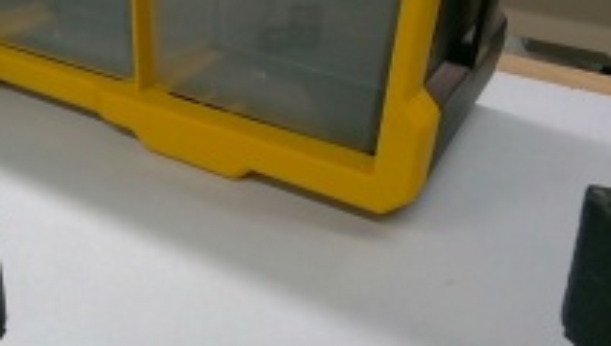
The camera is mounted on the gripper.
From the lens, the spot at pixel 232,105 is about 27.8 cm away.
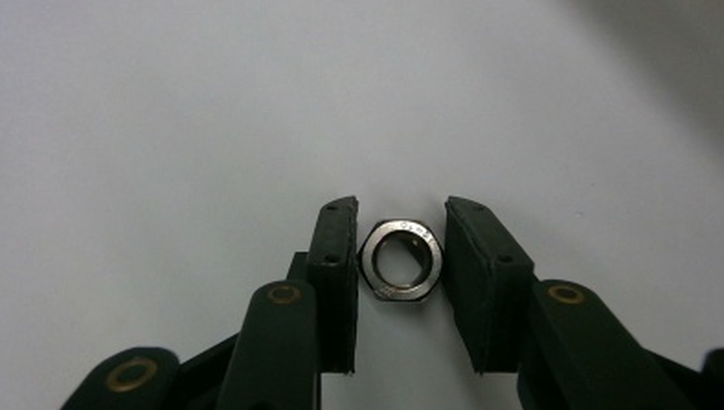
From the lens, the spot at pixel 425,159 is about 11.8 cm away.
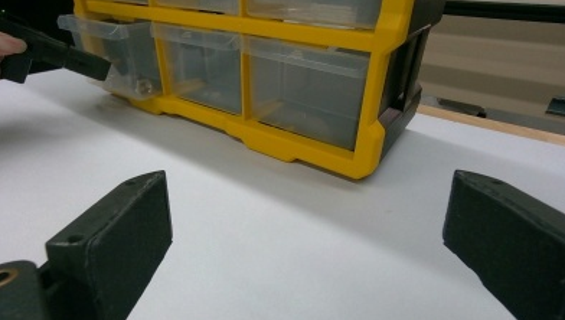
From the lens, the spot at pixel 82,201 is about 23.9 cm away.
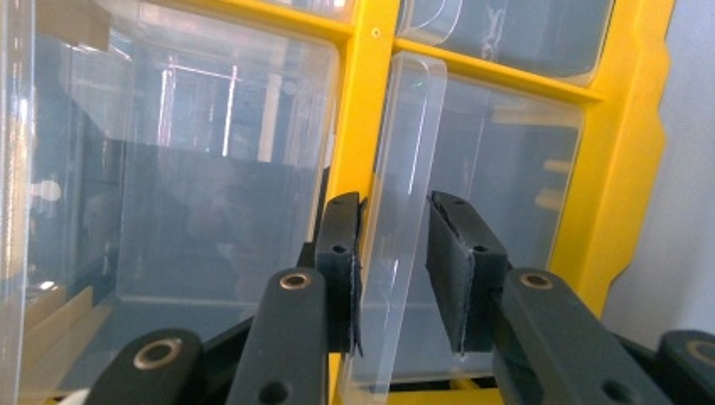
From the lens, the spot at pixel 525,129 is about 12.1 cm away.
